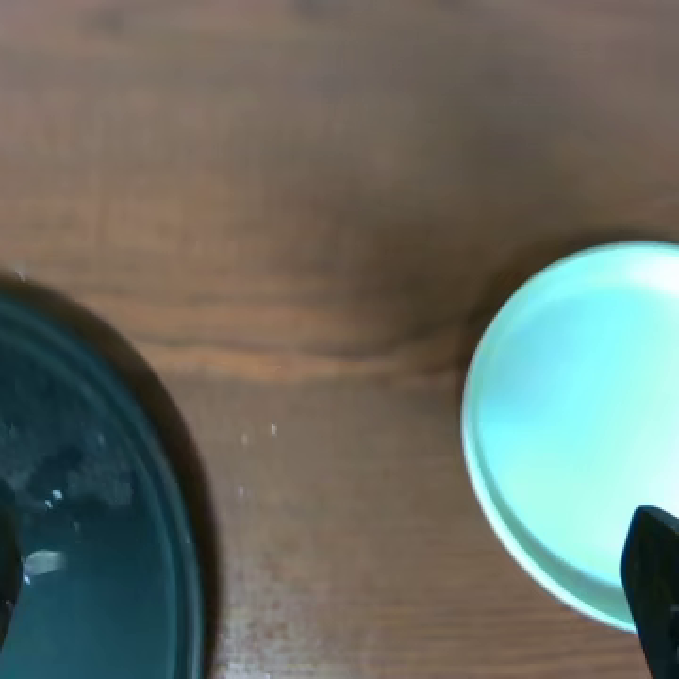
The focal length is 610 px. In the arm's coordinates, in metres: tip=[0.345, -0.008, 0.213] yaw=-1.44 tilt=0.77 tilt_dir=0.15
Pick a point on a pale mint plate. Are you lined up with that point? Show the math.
Pale mint plate: at (662, 395)
Where the gripper would land if lowered straight down: (322, 556)
Error right in the image ≈ 0.180 m
Error up in the image ≈ 0.080 m
Image right, in the arm's axes = (cos(yaw), sin(yaw)) = (cos(-1.44), sin(-1.44)) = (0.130, -0.991)
Image up, in the arm's axes = (-sin(yaw), cos(yaw)) = (0.991, 0.130)
Move = error right × image right + error up × image up = 0.180 × (0.130, -0.991) + 0.080 × (0.991, 0.130) = (0.103, -0.168) m
New position = tip + move = (0.345, -0.008) + (0.103, -0.168) = (0.448, -0.176) m
Distance to move = √(0.103² + (-0.168)²) = 0.197 m
Lined up (within 0.02 m)? 0.197 ≥ 0.02, so no
